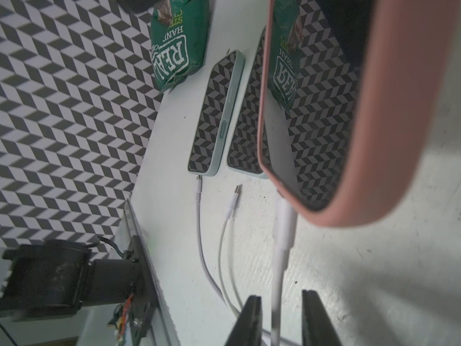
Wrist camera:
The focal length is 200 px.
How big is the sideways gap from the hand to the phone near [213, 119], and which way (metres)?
Left: 0.062 metres.
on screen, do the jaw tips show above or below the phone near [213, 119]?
Below.
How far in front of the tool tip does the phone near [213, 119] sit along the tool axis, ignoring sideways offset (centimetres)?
19.3 centimetres.
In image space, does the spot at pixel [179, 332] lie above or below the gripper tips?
Below.
